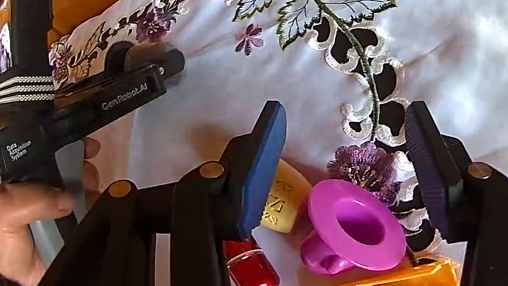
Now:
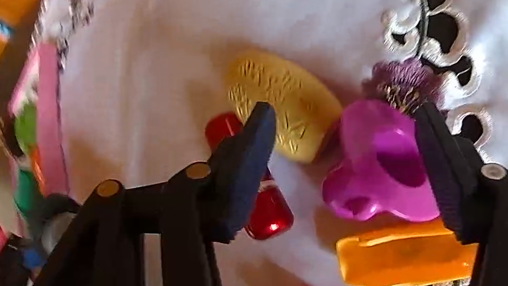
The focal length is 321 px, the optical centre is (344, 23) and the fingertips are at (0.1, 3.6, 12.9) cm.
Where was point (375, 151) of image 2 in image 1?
[340, 219]
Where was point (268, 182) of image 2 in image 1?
[254, 250]
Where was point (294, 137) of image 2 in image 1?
[273, 212]
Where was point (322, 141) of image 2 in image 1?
[296, 216]
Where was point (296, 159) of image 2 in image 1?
[276, 230]
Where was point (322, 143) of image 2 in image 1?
[296, 217]
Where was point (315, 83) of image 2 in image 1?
[287, 167]
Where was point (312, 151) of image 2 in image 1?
[289, 223]
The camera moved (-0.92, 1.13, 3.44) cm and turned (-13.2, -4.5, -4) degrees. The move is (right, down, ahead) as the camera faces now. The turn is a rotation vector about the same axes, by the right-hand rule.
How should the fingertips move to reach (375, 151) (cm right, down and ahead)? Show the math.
In image 1: (340, 219)
Lens distortion: too large to triangulate
Estimated depth ≈ 11.2 cm
Right of the camera ≈ 1.1 cm
Down from the camera ≈ 4.7 cm
Offset = (right, down, depth) − fingertips = (1.1, 4.7, 11.2) − (0.1, 3.6, 12.9) = (1.0, 1.1, -1.7) cm
If I closed now, would that point be between the fingertips? yes
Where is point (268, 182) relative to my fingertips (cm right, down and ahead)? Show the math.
In image 1: (254, 250)
Lens distortion: too large to triangulate
Estimated depth ≈ 14.7 cm
Right of the camera ≈ -3.9 cm
Down from the camera ≈ 8.1 cm
Offset = (right, down, depth) − fingertips = (-3.9, 8.1, 14.7) − (0.1, 3.6, 12.9) = (-4.0, 4.5, 1.8) cm
If I closed now, would that point be between the fingertips? no
